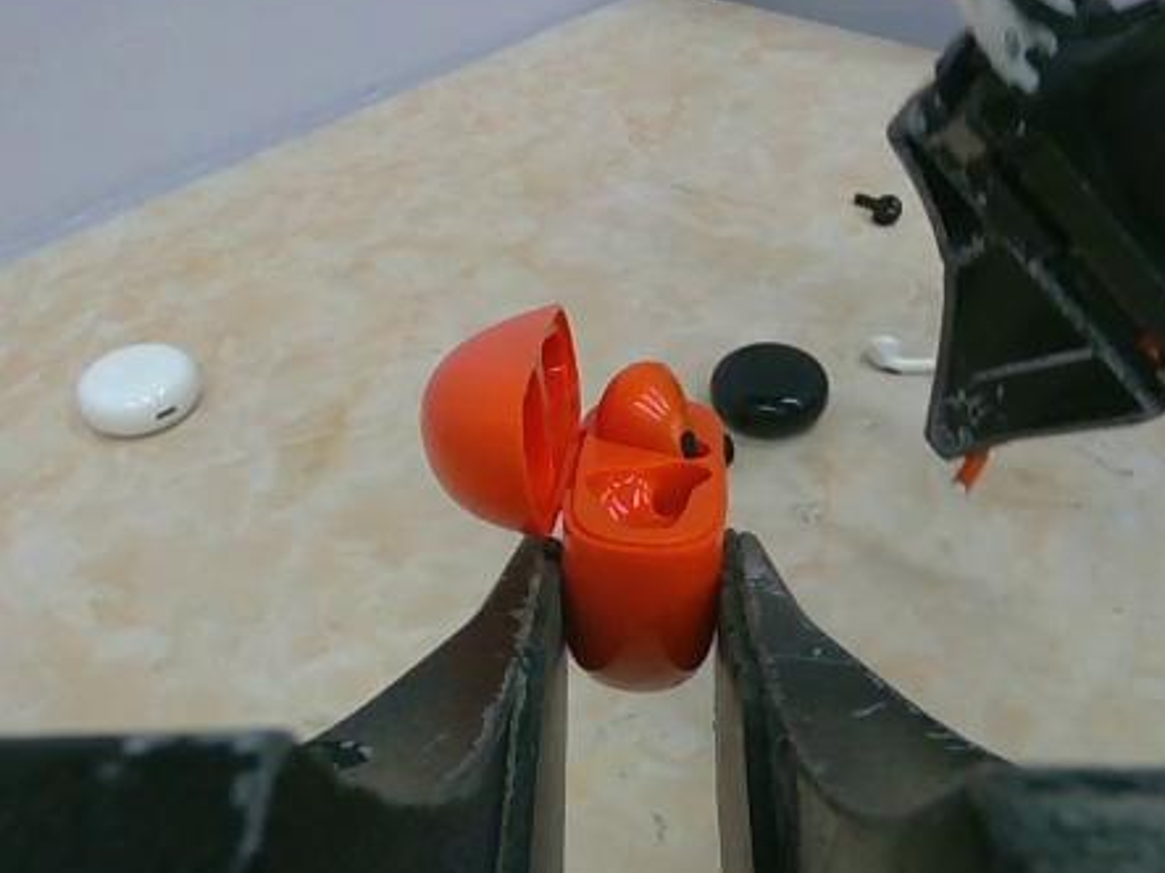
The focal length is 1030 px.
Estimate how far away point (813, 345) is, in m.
0.470
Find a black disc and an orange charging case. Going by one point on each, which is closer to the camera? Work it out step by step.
Black disc: pixel (766, 385), depth ≈ 42.0 cm
Orange charging case: pixel (637, 477), depth ≈ 13.4 cm
Depths: 13.4 < 42.0
Closer to the camera: orange charging case
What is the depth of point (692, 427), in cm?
14.5
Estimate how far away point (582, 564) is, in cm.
12.1
